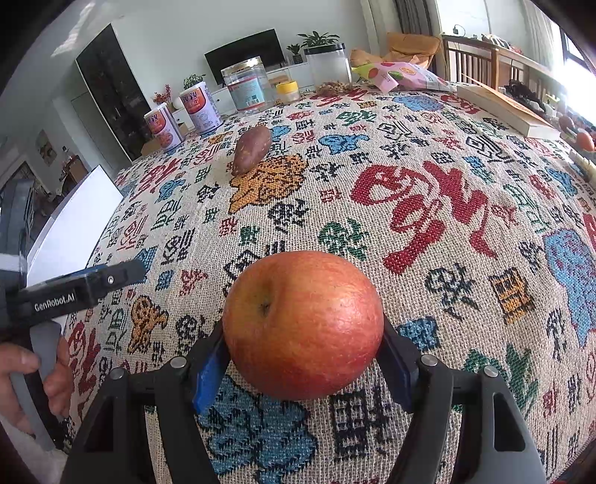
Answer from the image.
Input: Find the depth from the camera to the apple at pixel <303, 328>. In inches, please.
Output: 2.8 inches
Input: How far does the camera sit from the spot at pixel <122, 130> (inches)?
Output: 85.2 inches
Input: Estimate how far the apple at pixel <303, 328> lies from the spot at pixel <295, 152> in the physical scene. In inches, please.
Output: 9.2 inches
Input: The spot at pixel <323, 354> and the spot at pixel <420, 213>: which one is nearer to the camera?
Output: The spot at pixel <323, 354>
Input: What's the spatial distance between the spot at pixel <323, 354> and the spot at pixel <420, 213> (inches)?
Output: 5.3 inches
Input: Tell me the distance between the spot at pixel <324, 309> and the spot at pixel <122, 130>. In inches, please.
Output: 149.2 inches
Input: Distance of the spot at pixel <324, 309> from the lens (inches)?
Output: 2.9 inches
